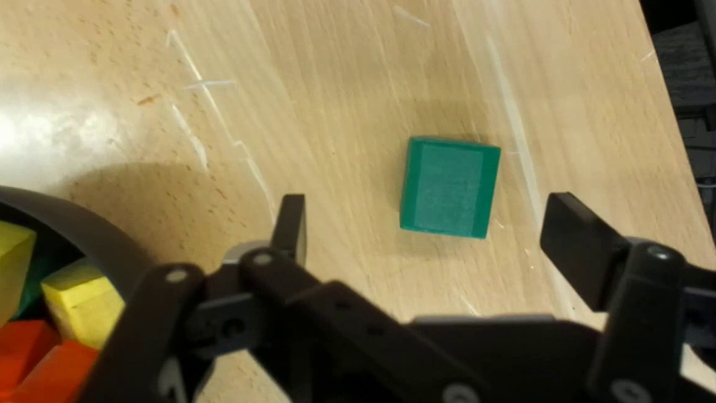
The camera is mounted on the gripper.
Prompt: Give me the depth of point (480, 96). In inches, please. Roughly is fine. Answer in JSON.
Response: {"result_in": 8}

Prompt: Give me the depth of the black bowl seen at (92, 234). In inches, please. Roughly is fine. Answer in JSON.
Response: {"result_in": 7}

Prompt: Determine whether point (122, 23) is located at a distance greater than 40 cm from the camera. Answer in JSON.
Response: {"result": false}

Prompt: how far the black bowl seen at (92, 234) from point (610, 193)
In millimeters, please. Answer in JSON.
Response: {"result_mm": 230}

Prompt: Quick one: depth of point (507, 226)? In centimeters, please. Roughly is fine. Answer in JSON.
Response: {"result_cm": 23}

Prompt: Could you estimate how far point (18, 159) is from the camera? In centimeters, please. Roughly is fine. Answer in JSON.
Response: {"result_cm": 24}

